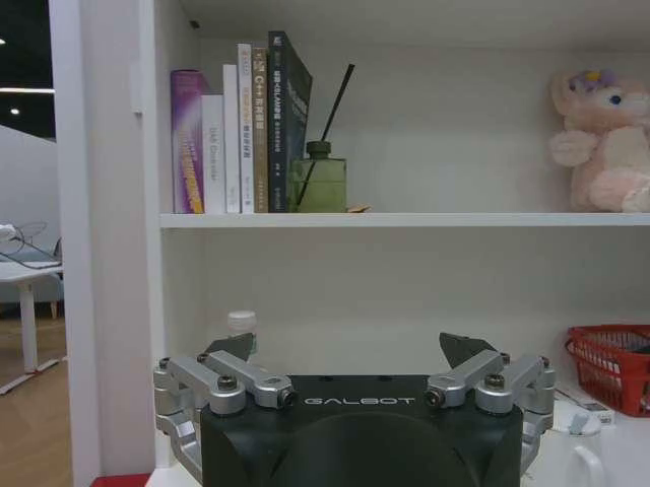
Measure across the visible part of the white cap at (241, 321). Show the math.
Physical size: about 4.0 cm
Edges: (228, 321), (256, 321)
Apparent size = 256 - 228 = 28 px
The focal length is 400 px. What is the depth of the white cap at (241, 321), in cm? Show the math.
Depth = focal length * physical size / apparent size = 400 * 4.0 / 28 = 57.1 cm
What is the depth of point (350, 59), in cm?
75.7
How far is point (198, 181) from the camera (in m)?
0.579
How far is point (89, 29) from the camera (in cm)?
72.7
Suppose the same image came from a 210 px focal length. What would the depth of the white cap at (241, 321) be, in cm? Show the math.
Depth = focal length * physical size / apparent size = 210 * 4.0 / 28 = 30.0 cm
